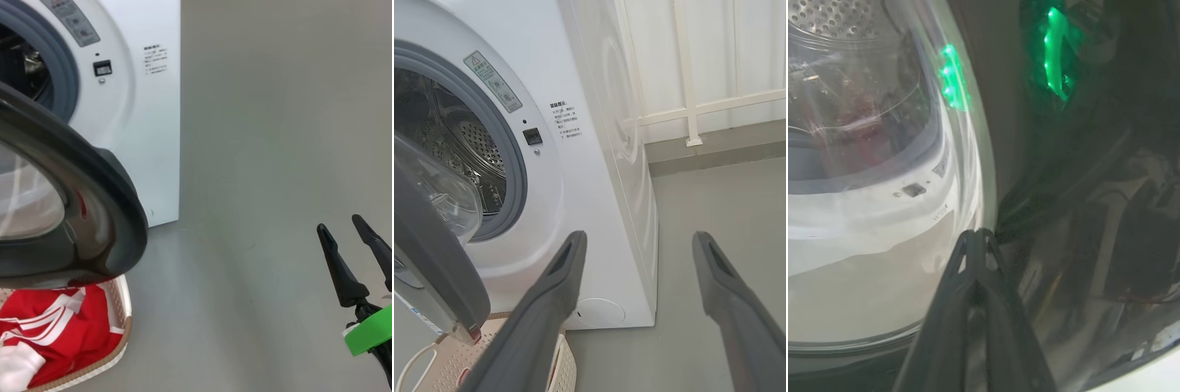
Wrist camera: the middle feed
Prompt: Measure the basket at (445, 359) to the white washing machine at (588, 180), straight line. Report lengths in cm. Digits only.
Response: 46.1

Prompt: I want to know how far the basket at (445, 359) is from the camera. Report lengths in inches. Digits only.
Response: 21.2

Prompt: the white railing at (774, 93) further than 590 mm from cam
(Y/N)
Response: Y

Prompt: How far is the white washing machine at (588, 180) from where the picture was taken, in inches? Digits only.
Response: 14.5

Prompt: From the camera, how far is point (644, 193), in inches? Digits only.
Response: 23.8

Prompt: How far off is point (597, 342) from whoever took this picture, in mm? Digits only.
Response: 553

